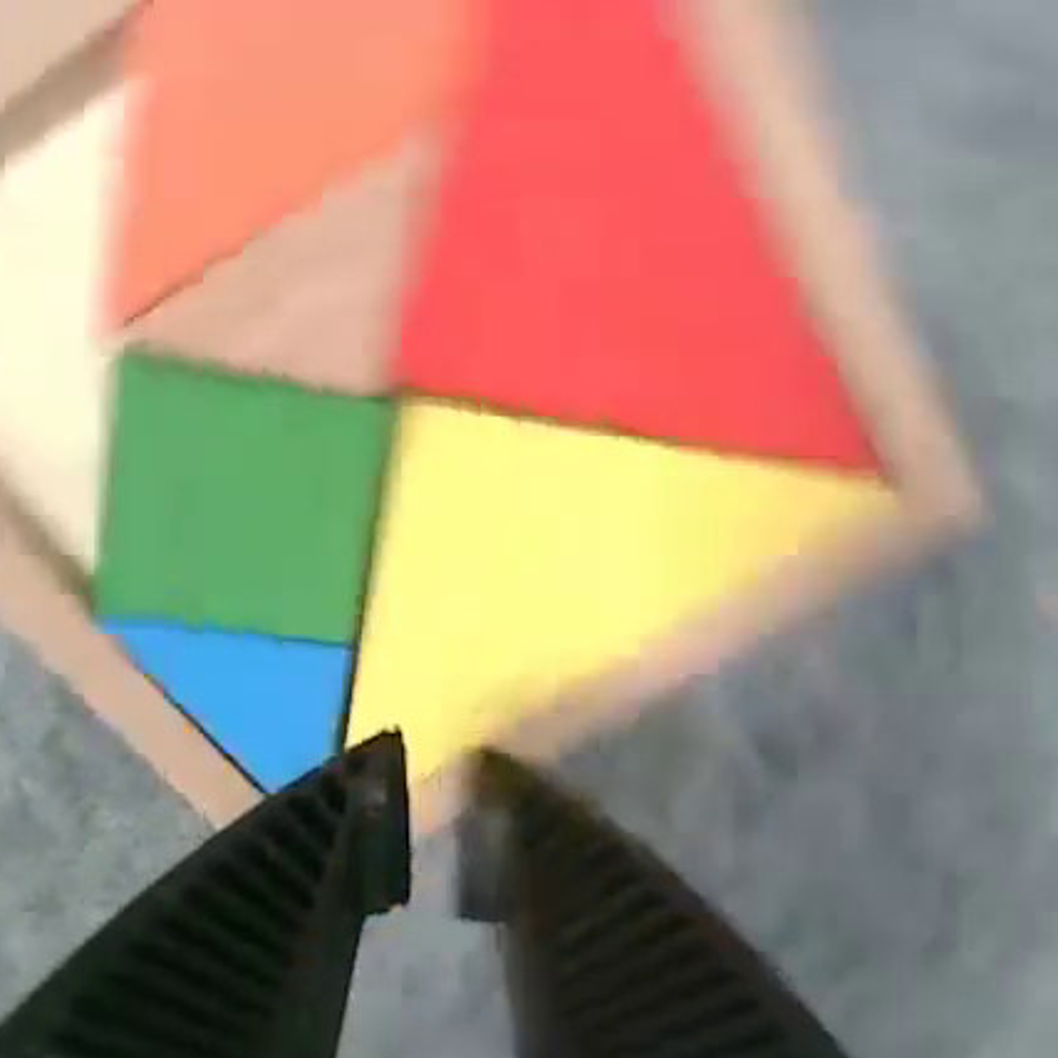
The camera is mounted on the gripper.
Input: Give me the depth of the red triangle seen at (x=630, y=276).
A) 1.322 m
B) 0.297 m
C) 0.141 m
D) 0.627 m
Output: C
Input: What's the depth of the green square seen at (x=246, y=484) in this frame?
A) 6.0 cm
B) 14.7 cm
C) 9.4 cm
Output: B
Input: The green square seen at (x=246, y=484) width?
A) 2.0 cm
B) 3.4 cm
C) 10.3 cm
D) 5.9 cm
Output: B
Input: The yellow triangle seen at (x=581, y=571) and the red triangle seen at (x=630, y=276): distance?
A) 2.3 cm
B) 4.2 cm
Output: B
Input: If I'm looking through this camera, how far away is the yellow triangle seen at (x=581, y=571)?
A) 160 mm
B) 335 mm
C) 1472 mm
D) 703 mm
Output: A
